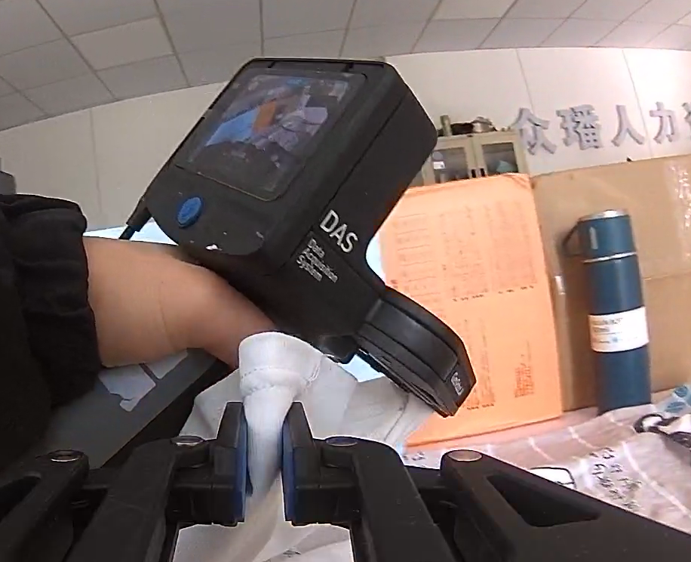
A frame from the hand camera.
How far is pixel 685,450 from pixel 566,131 (cm)?
458
How far back from the lens is pixel 566,131 (cm)?
446
camera distance: pixel 615,190 less than pixel 685,450?
no
Distance of pixel 591,127 from the lens (cm)?
449
